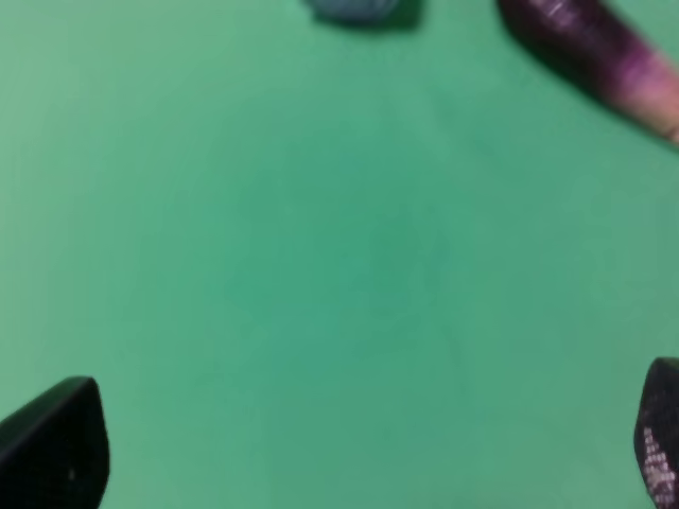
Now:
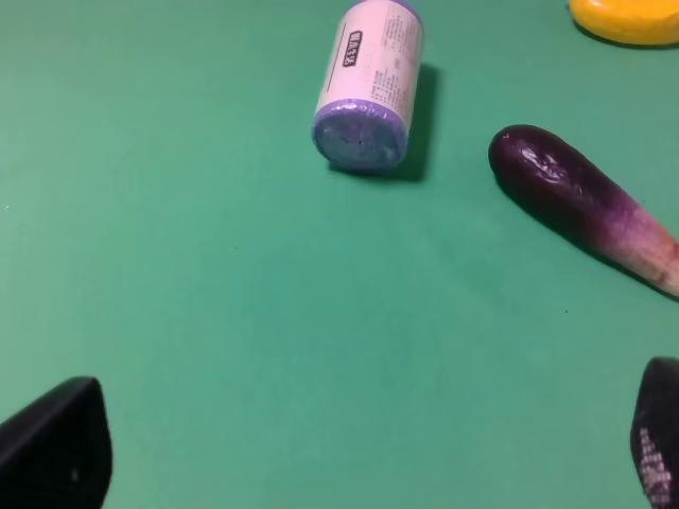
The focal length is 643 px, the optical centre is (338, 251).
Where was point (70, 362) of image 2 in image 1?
[57, 250]
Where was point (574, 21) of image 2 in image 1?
out of view
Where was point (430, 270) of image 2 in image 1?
[428, 133]
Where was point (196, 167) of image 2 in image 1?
[164, 23]
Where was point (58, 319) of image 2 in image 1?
[38, 206]
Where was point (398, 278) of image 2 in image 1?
[394, 143]
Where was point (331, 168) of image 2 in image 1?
[315, 17]
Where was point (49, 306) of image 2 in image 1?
[25, 192]
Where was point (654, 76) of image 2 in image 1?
out of view
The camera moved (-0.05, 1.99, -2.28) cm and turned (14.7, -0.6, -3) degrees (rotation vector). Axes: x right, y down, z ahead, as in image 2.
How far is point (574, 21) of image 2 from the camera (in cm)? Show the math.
In image 1: out of view, so can't triangulate
Depth ≈ 52.5 cm
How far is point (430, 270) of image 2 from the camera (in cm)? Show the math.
In image 1: (428, 133)
Lens distortion: small
Corrected for the turn = (428, 133) rotated by (-14.7, 0.6, 3) degrees = (435, 304)
Parallax in y = 304 − 270 = 34 px
Pixels from centre = 304 − 251 = 53 px
Depth = (focal length × move down − pixels from centre × move ahead) ÷ parallax = (643 × 1.99 − 53 × (-2.28)) ÷ 34 = (1279.57 − (-120.84)) ÷ 34 = 1400.41 ÷ 34 = 41.2 cm
